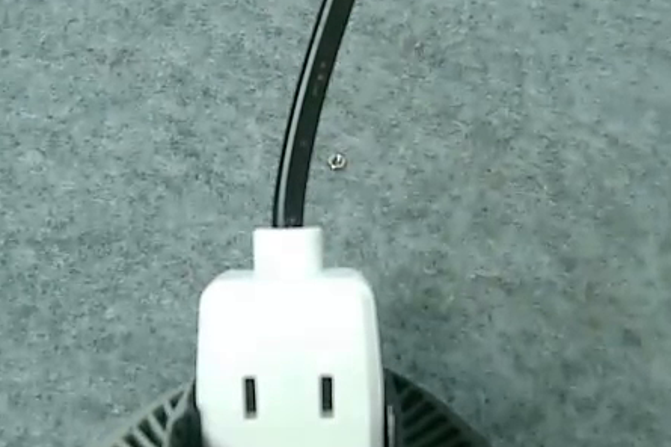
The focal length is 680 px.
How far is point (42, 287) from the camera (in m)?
0.19
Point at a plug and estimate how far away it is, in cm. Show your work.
Position in the image: (290, 355)
Opposite edges: (198, 402), (382, 402)
Apparent size = 382 - 198 = 184 px
True size ≈ 2.9 cm
Depth = focal length * true size / apparent size = 680 * 2.9 / 184 = 10.7 cm
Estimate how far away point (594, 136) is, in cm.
22.4
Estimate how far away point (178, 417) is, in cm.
10.5
